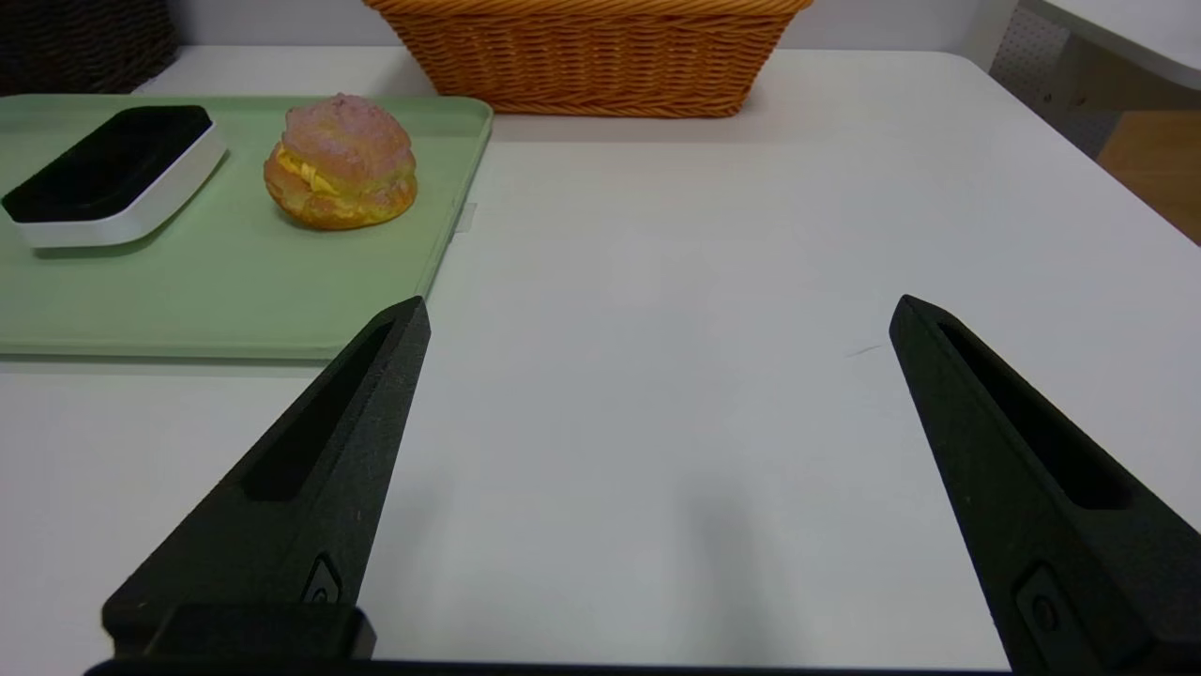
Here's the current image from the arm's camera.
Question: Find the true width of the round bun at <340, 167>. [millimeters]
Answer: around 78 mm

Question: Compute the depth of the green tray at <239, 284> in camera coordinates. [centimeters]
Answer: around 30.1 cm

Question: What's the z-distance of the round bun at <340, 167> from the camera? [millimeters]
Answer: around 314 mm

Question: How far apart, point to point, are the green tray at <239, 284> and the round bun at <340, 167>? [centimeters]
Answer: around 7.7 cm

